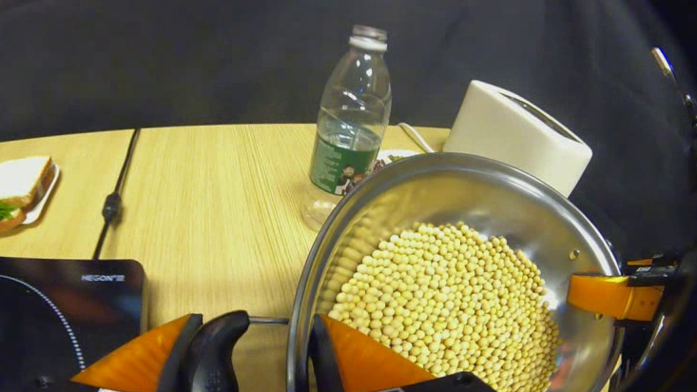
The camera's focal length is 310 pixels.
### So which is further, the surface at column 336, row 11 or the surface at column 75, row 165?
the surface at column 336, row 11

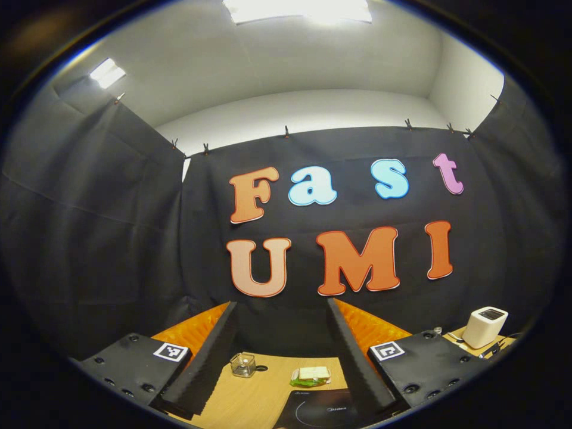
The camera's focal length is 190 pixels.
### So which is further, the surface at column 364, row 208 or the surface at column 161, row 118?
the surface at column 161, row 118

